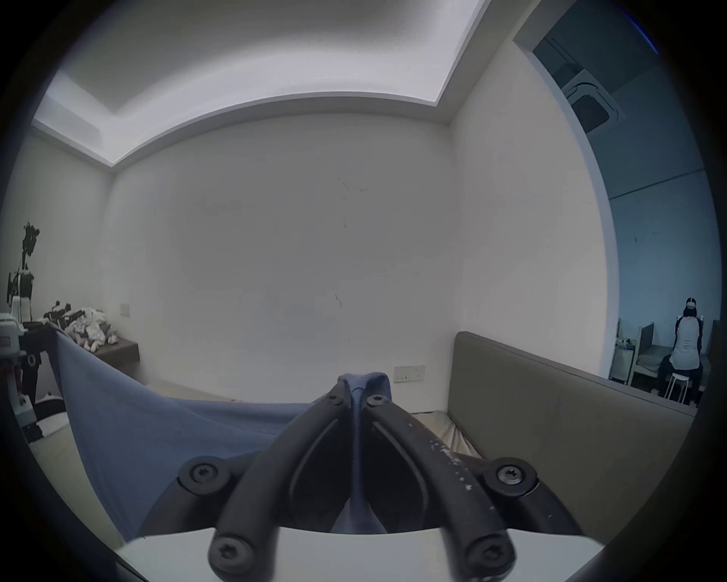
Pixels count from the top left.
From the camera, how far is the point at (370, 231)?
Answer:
1095 mm
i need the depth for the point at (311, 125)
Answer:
1071 mm
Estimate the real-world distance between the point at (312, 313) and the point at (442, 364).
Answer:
765 mm
